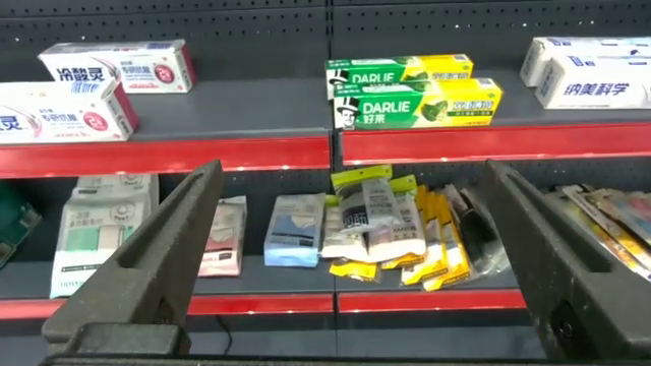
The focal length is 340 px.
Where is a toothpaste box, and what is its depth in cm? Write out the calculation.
Location: (150, 65)
Endpoints: (49, 70), (192, 66)
Size in pixels = √((192 − 49)² + (70 − 66)²) = 143 px
Real size ≈ 19.6 cm
Distance from the camera = focal length × real size / size in pixels = 340 × 19.6 / 143 = 46.6 cm
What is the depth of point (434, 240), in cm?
71.9
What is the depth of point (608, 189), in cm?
82.8
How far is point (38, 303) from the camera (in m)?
0.74
